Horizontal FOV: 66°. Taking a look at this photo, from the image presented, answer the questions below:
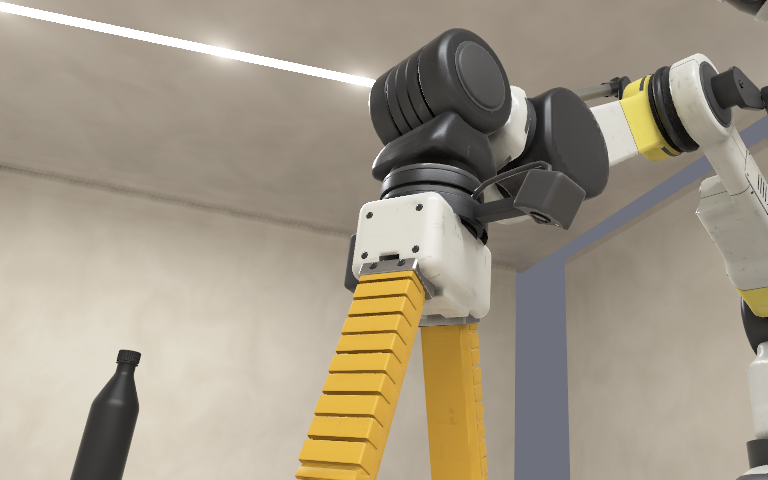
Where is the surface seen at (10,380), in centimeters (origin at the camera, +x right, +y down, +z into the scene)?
(-214.9, 80.8, 339.3)

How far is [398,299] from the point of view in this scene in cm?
28.6

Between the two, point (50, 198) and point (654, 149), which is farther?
point (50, 198)

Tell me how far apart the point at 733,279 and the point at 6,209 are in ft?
13.459

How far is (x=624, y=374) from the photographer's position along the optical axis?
139.12 inches

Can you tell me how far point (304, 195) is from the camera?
3788 millimetres

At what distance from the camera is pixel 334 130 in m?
3.066

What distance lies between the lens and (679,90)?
0.641 m

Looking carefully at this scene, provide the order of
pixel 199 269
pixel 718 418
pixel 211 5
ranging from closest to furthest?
pixel 211 5
pixel 718 418
pixel 199 269

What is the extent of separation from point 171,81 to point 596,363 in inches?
119.23

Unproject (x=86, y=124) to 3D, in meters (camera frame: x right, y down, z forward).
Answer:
(-1.638, -0.636, 3.248)

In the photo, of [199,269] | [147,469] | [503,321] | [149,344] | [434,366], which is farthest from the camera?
[503,321]

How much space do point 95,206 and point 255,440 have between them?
6.048 feet

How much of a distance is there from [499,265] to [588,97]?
3919 mm

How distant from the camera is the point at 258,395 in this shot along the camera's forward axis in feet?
12.218

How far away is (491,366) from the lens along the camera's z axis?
4215 mm

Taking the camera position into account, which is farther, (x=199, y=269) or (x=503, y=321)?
(x=503, y=321)

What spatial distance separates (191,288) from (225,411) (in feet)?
2.691

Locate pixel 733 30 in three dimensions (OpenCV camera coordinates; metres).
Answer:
(1.300, -0.780, 2.195)

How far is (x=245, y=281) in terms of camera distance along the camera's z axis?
3963 millimetres

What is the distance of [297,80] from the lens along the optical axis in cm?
271.6

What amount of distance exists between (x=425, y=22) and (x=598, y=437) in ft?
8.986

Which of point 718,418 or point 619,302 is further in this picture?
point 619,302
